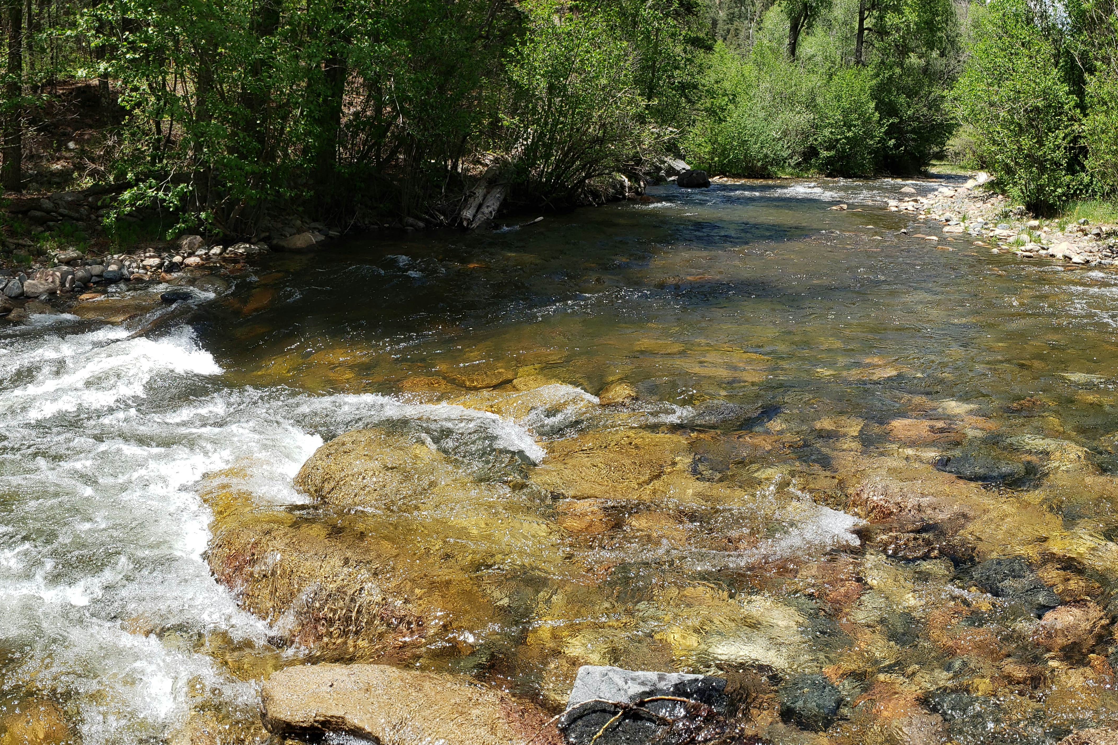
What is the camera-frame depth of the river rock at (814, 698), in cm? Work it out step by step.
Opposite edges: (779, 699), (843, 699)
Real span across the line of sight ≈ 25.5 cm
Span in pixels = 843 - 779 = 64 px
Focal length ≈ 1100 px
Depth = focal length × real span / span in pixels = 1100 × 25.5 / 64 = 438.3 cm
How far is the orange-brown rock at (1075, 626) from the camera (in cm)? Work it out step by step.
Opposite edges: (1034, 634), (1107, 619)
Real span across the line of sight ≈ 32.6 cm
Span in pixels = √((1107 - 1034)² + (634 - 619)²) = 75 px
Depth = focal length × real span / span in pixels = 1100 × 32.6 / 75 = 478.1 cm
